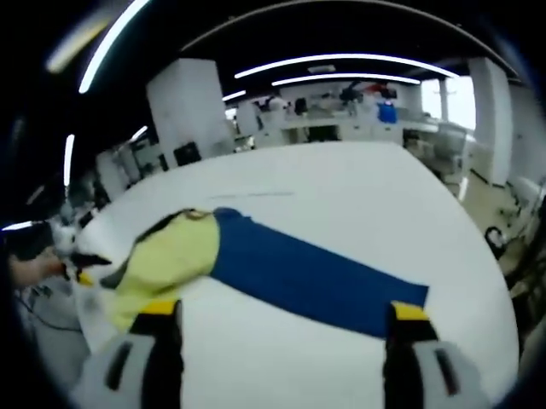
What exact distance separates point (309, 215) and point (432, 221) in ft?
0.877

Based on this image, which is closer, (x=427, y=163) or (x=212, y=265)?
(x=212, y=265)

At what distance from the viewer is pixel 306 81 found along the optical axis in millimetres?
4677

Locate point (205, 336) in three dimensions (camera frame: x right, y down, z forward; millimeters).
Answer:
(-97, 150, 179)

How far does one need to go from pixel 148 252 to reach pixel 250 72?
5.307 m

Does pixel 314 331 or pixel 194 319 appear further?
pixel 194 319

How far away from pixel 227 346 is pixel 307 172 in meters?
0.523

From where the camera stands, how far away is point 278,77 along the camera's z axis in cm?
450.7

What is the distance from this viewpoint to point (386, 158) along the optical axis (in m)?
0.586

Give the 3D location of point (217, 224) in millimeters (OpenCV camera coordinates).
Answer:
(-144, 11, 387)

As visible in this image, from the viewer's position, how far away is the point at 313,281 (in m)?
0.228

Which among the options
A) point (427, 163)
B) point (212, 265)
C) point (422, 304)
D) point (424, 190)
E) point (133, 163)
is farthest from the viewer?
point (133, 163)

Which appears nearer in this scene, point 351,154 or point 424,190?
point 424,190

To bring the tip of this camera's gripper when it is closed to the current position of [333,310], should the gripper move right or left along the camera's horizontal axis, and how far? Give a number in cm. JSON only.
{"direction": "right", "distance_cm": 5.1}

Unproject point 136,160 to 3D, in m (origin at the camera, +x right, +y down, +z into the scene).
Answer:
(-4.750, -1.946, 4.204)

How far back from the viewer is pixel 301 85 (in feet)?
15.753

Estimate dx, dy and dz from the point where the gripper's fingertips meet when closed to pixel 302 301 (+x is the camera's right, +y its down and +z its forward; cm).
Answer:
(1.5, 4.6, 7.8)

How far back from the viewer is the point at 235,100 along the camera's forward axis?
4.649m

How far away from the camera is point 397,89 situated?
398.5 centimetres

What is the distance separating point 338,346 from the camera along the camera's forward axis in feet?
0.491

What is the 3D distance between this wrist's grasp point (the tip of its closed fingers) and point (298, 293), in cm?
9.7

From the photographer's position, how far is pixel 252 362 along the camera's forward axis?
149mm

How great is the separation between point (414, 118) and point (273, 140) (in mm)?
3698

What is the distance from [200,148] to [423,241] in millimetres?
3024

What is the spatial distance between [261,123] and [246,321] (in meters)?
2.593

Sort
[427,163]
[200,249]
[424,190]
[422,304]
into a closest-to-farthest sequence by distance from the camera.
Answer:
[422,304], [200,249], [424,190], [427,163]

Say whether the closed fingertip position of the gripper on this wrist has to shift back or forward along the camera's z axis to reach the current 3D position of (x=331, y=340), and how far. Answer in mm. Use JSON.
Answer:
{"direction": "forward", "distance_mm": 30}
